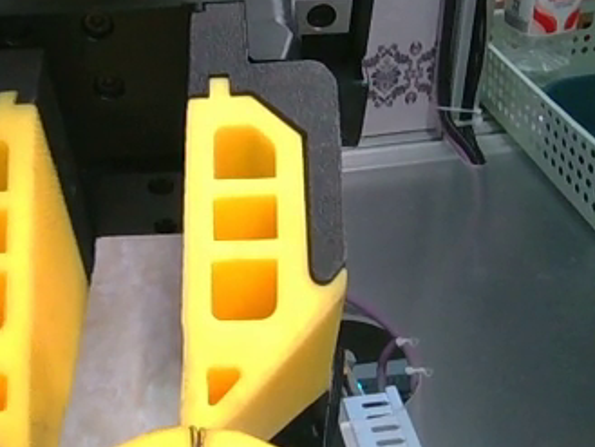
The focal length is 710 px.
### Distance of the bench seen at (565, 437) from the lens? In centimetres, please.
48.9 centimetres

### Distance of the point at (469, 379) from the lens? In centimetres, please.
52.4 centimetres

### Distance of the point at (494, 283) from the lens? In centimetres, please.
60.7 centimetres

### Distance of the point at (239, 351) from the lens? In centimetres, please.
10.7 centimetres

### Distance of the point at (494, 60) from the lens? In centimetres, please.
75.7 centimetres

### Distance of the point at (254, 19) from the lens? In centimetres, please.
13.1 centimetres

